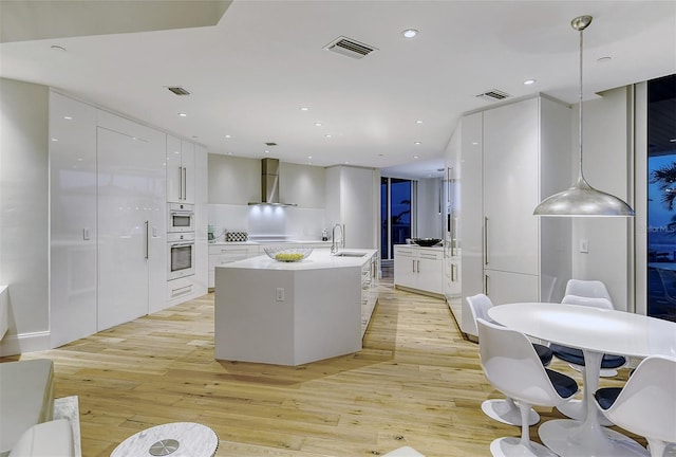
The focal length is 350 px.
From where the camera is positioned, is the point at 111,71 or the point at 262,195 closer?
the point at 111,71

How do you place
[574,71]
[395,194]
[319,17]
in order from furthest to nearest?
[395,194] → [574,71] → [319,17]

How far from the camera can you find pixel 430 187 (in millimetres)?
10344

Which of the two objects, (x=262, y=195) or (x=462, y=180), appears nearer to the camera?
(x=462, y=180)

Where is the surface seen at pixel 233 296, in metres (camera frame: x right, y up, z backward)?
(-0.98, -0.64, -3.35)

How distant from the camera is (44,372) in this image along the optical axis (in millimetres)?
1791

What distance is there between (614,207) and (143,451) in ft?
8.44

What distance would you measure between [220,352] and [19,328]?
2.01 meters

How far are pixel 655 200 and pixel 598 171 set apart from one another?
1.77ft

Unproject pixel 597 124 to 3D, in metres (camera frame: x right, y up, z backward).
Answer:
(2.66, 1.07, -3.64)

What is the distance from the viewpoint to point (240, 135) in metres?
5.33

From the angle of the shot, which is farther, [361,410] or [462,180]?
[462,180]

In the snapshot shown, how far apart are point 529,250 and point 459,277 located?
982 millimetres

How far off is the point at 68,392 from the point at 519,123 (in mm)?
4621

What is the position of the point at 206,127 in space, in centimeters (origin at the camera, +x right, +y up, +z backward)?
(-181, 139, -489)

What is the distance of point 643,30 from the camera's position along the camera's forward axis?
91.8 inches

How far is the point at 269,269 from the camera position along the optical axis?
10.8ft

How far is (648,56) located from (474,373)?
2863 millimetres

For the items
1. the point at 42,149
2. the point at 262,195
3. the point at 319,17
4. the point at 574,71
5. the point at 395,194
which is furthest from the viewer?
the point at 395,194

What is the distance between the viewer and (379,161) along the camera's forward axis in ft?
24.2

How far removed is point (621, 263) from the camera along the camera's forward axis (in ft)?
11.4

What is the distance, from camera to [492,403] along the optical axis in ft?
8.46

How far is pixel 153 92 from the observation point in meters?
3.58
